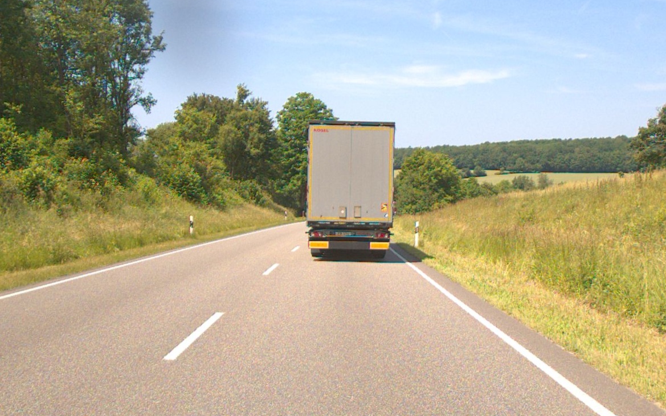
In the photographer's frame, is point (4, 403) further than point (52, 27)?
No

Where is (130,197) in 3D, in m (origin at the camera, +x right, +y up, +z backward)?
(-11.04, 0.57, -50.33)

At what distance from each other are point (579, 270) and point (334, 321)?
6.44 meters

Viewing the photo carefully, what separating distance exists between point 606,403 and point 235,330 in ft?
17.4

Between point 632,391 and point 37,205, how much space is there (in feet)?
102

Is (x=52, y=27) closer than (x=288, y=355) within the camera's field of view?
No

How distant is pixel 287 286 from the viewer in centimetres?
1822

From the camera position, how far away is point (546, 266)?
772 inches

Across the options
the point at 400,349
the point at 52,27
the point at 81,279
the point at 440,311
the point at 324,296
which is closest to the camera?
the point at 400,349

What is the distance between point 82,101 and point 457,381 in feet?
187

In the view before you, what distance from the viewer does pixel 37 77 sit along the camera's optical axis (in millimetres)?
62149

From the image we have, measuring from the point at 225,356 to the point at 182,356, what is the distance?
1.43 ft

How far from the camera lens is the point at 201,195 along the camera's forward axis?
6728cm

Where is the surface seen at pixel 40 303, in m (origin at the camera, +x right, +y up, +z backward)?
(-4.54, -1.42, -14.41)

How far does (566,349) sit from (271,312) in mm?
4867

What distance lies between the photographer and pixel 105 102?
62.3m

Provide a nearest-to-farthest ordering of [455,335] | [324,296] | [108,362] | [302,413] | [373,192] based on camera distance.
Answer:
[302,413]
[108,362]
[455,335]
[324,296]
[373,192]

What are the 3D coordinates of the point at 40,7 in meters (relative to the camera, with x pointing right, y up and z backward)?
(-19.20, 12.60, -60.91)

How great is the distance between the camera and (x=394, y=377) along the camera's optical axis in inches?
330

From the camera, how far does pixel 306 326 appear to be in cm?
1190

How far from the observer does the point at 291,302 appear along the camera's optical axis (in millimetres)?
15075

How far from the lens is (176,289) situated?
17156mm
